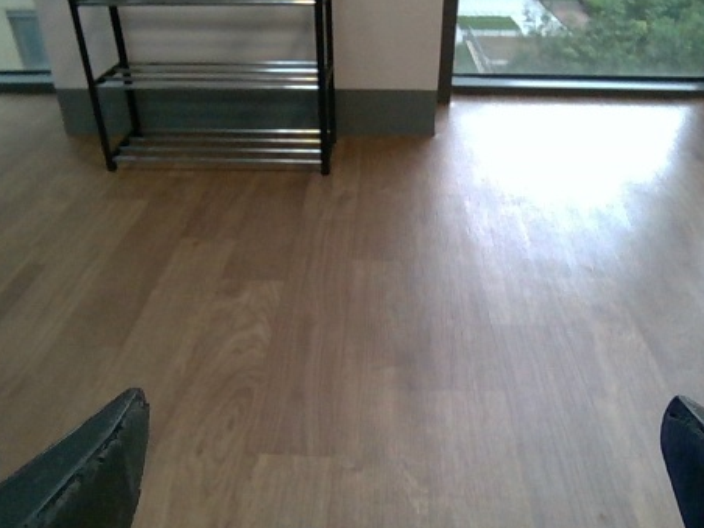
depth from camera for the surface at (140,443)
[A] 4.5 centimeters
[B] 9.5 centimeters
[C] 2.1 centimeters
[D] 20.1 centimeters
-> [B]
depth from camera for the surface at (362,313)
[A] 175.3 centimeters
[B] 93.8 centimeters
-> [B]
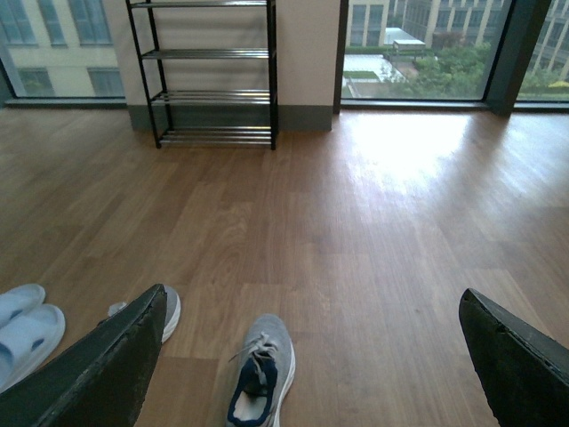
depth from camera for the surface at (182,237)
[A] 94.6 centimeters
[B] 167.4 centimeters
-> [A]
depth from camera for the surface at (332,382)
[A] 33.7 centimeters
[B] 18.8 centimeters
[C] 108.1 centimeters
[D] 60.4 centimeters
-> [D]
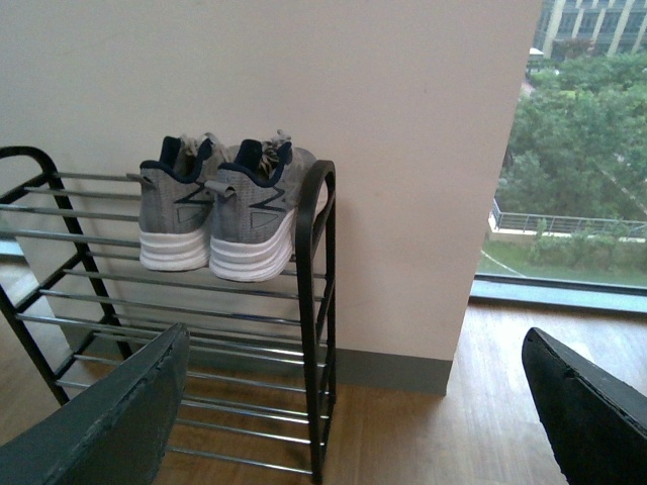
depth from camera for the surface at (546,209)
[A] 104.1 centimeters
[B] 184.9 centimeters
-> [A]
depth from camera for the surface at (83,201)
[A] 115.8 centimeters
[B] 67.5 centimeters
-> [B]
